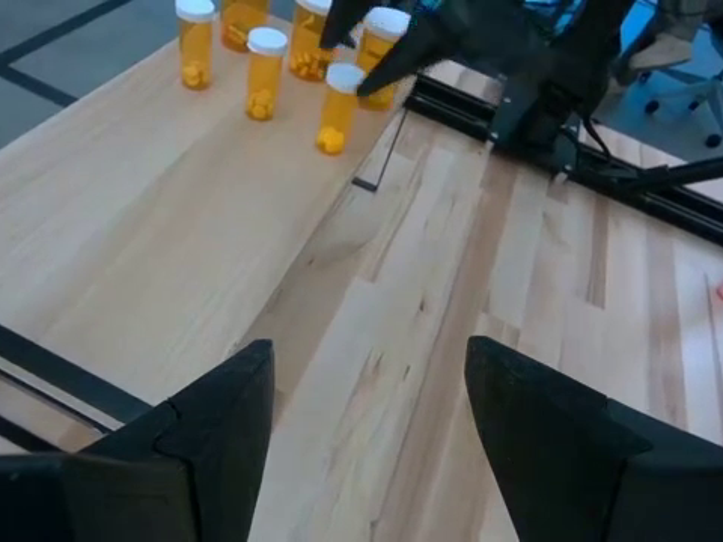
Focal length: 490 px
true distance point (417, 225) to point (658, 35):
307.7 centimeters
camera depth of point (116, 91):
34.8 centimeters
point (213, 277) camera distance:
27.1 centimeters
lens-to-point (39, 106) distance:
170.5 centimeters
